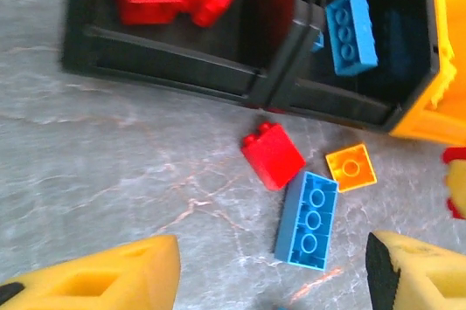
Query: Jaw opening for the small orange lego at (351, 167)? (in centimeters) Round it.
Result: Approximately 3 centimeters
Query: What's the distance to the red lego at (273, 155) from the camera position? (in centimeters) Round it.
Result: Approximately 24 centimeters
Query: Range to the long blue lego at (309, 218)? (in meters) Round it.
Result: Approximately 0.25 meters
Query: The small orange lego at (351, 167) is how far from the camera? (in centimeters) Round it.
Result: Approximately 28 centimeters
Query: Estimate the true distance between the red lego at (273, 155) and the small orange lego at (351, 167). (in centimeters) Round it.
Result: Approximately 7 centimeters
